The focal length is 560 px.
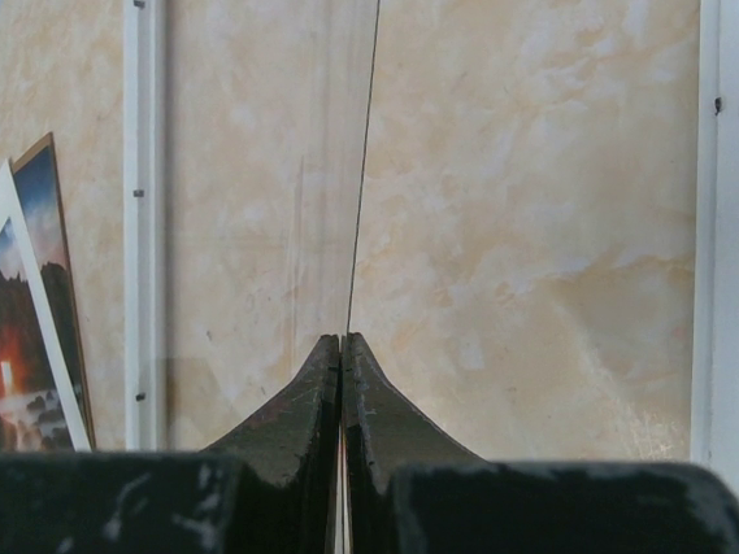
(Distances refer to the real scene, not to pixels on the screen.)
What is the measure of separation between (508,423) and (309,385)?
0.150 meters

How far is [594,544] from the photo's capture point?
0.101 feet

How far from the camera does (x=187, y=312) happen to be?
36.2 centimetres

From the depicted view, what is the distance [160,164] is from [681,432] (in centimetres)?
31.9

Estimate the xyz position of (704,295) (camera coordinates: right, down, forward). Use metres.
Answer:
(0.110, 0.006, 0.186)

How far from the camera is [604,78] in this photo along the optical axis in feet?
0.676

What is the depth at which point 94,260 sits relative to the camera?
17.05 inches

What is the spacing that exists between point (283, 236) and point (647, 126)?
0.604 feet

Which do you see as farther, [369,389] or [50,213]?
[50,213]

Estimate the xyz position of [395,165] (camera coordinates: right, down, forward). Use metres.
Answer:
(0.012, -0.052, 0.263)

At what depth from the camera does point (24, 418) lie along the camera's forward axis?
0.516 metres

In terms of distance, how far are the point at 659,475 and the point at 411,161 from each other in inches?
9.19

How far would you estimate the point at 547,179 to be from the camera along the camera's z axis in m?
0.220

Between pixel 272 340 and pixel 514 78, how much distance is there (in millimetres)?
185

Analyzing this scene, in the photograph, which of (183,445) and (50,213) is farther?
(50,213)

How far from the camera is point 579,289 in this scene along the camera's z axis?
214 millimetres

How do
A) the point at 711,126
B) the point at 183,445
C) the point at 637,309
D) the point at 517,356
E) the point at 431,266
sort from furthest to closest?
the point at 183,445 → the point at 431,266 → the point at 517,356 → the point at 637,309 → the point at 711,126

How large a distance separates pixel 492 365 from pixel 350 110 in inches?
5.52

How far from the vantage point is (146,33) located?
0.348 m

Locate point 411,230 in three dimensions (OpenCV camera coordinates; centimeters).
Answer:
(1.9, -2.1, 25.9)

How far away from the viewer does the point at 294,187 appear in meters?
0.302

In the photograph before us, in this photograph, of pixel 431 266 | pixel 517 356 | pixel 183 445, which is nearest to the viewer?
pixel 517 356

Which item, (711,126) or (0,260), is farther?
(0,260)
